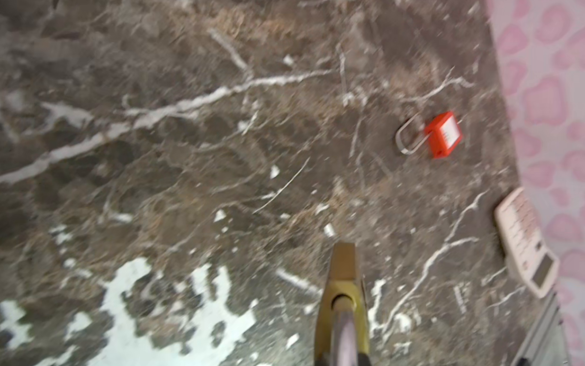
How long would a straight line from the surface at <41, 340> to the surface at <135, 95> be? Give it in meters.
It comes to 0.127 m.
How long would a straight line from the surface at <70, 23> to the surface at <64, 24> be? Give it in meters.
It comes to 0.003 m.
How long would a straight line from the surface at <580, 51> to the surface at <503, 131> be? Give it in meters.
It comes to 0.184 m.
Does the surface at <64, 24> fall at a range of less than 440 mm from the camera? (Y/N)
Y
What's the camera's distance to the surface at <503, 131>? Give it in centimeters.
The camera is 51.7 cm from the surface at <503, 131>.
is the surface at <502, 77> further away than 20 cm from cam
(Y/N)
Y
